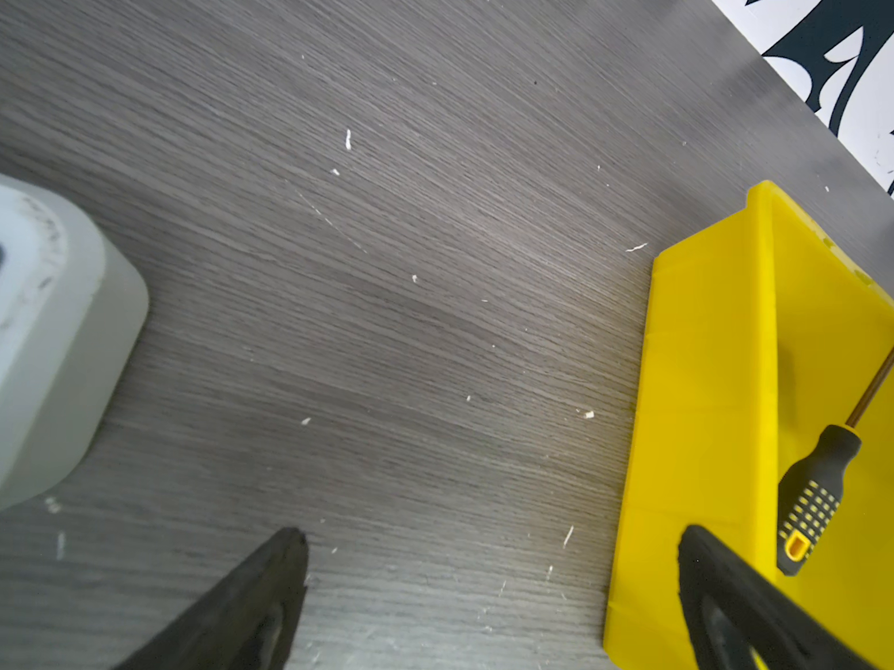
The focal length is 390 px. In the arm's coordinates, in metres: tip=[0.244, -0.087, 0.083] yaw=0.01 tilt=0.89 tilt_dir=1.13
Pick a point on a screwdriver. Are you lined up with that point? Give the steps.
Screwdriver: at (809, 490)
Where the gripper would land, going straight down: (395, 525)
Error right in the image ≈ 0.208 m
Error up in the image ≈ 0.009 m
Image right, in the arm's axes = (cos(yaw), sin(yaw)) = (cos(0.01), sin(0.01)) = (1.000, 0.010)
Image up, in the arm's axes = (-sin(yaw), cos(yaw)) = (-0.010, 1.000)
Move = error right * image right + error up * image up = 0.208 * (1.000, 0.010) + 0.009 * (-0.010, 1.000) = (0.208, 0.011) m
New position = tip + move = (0.244, -0.087) + (0.208, 0.011) = (0.452, -0.076) m
Length of the move = sqrt(0.208^2 + 0.011^2) = 0.208 m
Lined up (within 0.02 m)? 0.208 >= 0.02, so no
